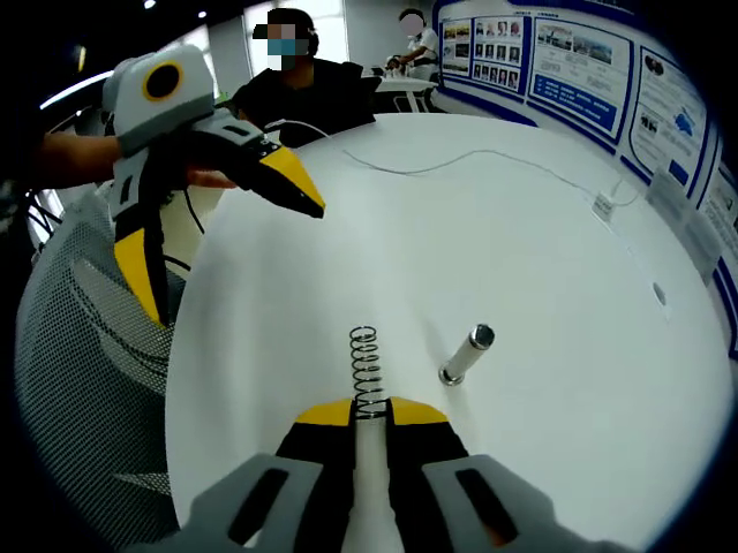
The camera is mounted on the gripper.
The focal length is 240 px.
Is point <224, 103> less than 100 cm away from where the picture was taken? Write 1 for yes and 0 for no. 0
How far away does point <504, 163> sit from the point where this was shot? About 34.1 cm from the camera.
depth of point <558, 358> 14.0 cm, roughly.
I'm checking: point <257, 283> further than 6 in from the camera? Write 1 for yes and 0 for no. 1
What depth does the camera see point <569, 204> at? Around 27.1 cm.
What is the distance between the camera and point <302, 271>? Around 20.1 cm.
